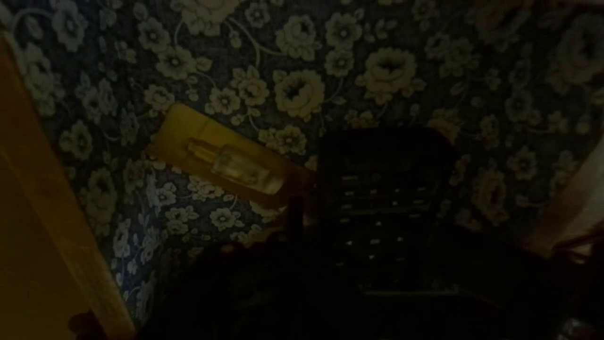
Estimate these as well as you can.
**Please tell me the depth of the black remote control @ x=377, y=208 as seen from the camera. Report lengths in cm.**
Looks like 15.5 cm.

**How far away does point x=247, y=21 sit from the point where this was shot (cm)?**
Somewhere near 12.1 cm.

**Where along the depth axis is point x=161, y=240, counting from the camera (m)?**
It's about 0.178 m away.

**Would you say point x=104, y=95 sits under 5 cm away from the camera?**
no

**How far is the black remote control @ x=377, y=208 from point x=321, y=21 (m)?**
Estimated: 0.081 m.

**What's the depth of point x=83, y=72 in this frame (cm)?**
Close to 10.2 cm.

